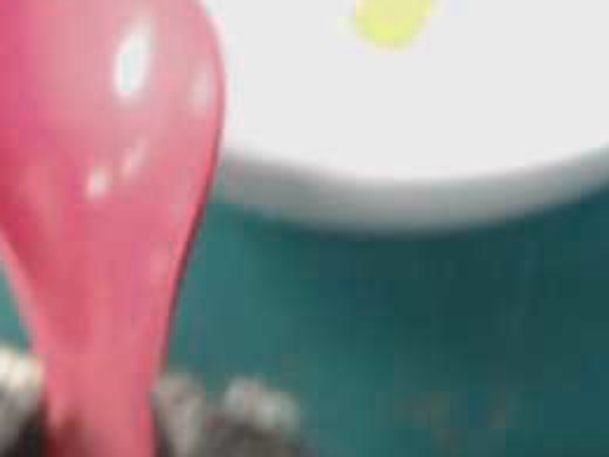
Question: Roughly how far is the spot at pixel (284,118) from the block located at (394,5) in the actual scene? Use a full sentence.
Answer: Between the spot at pixel (284,118) and the block located at (394,5), the distance is 3.2 centimeters.

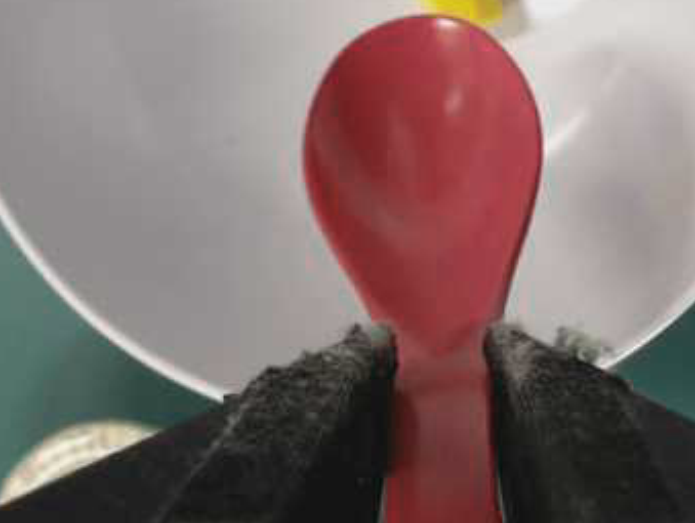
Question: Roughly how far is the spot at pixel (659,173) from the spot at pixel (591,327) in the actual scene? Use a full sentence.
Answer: Between the spot at pixel (659,173) and the spot at pixel (591,327), the distance is 3.3 centimeters.

